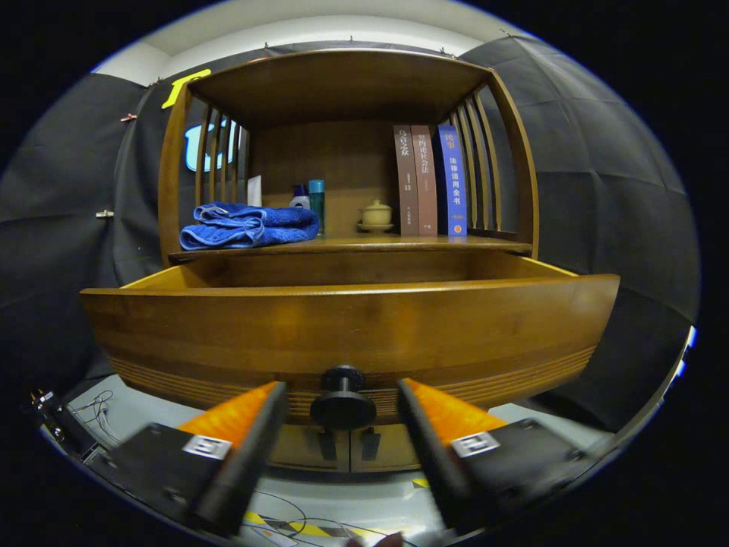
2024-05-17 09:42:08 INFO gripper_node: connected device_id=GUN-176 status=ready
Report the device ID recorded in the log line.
The device ID is GUN-176.

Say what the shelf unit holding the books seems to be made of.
It seems to be made of brown wood.

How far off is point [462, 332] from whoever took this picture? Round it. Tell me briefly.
It's 16 centimetres away.

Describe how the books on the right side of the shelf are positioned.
The books are standing upright side by side.

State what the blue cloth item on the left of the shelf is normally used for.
drying or wiping things

